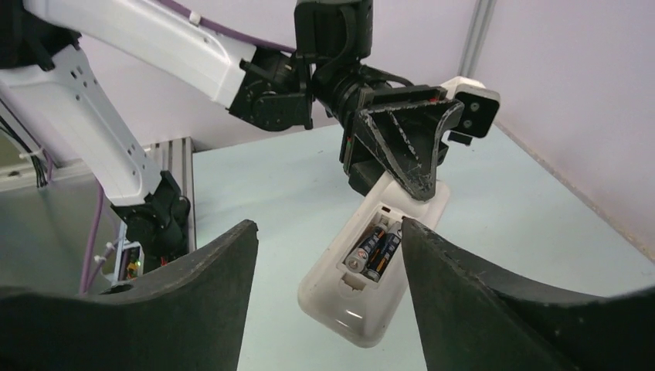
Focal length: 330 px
Question: Find the depth of the handset at (351, 313). Answer in inches. Format: JSON
Answer: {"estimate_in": 6.3}

Question: In 3D, how far are the fingertips from the batteries at (382, 256), in inches? Format: JSON
Answer: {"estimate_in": 1.8}

Question: is the gripper right of the handset at (351, 313)
Format: JSON
Answer: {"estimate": false}

